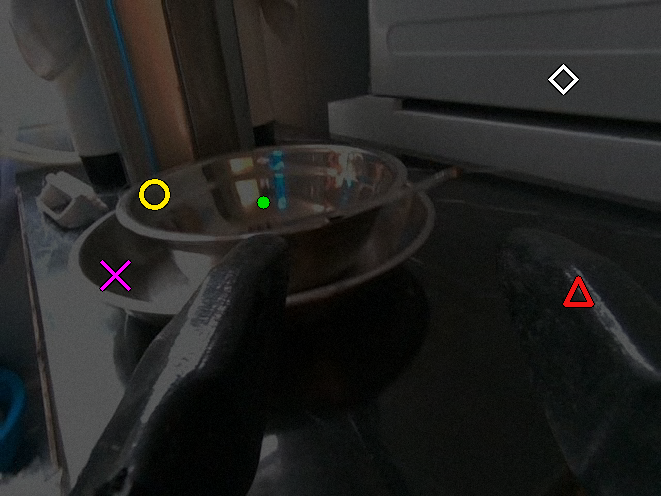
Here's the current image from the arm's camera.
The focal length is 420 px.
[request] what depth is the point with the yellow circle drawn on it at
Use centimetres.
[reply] 22.2 cm
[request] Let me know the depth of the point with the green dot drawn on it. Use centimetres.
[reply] 24.6 cm
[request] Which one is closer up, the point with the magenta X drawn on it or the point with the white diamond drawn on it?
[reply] the point with the magenta X drawn on it
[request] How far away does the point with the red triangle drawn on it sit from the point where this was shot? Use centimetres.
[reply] 6.7 cm
